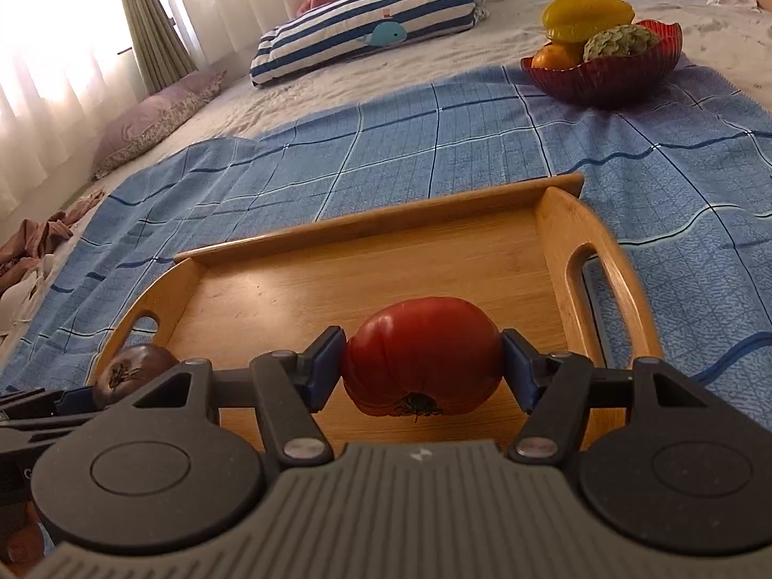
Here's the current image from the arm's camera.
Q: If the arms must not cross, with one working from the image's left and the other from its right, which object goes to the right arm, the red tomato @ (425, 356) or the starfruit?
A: The starfruit.
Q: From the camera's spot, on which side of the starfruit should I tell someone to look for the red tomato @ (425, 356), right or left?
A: Left.
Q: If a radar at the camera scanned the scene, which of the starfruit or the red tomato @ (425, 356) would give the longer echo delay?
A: The starfruit.
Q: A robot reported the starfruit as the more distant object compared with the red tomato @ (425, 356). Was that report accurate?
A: Yes.
